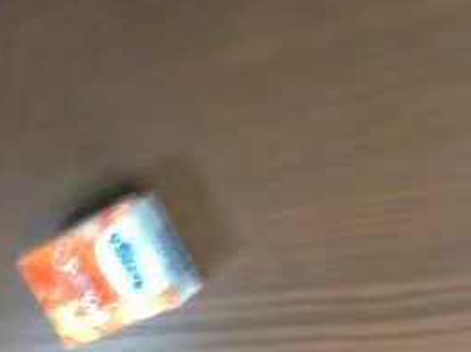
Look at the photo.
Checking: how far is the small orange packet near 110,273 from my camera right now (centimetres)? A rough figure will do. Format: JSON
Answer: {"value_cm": 27}
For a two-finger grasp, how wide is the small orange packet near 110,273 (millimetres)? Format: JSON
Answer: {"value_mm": 52}
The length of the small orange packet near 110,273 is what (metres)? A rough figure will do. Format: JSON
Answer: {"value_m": 0.08}
